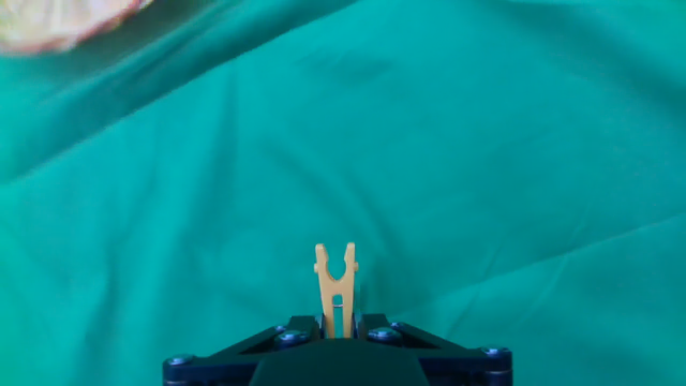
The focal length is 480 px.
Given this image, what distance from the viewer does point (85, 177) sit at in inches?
12.40

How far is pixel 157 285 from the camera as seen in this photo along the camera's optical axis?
1.015 feet

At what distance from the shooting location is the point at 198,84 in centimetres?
30.2

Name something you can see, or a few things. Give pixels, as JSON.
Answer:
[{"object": "clamp", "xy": [336, 282]}]

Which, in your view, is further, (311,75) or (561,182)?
(311,75)

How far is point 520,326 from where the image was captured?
0.901ft

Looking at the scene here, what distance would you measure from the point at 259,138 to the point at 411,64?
101mm

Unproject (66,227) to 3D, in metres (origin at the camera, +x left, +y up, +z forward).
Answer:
(0.182, -0.025, 0.318)

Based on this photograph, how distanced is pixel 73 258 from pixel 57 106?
0.099 meters

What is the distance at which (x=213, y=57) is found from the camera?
29.8 centimetres

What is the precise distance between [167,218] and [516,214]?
0.694 ft

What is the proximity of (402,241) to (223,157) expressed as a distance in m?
0.122

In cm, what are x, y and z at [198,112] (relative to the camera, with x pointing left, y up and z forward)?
(9.2, 4.8, 30.2)

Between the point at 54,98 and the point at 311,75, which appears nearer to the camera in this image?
the point at 311,75

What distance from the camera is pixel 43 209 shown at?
1.050 feet

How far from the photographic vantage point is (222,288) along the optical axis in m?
0.303

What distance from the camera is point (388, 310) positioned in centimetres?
28.6
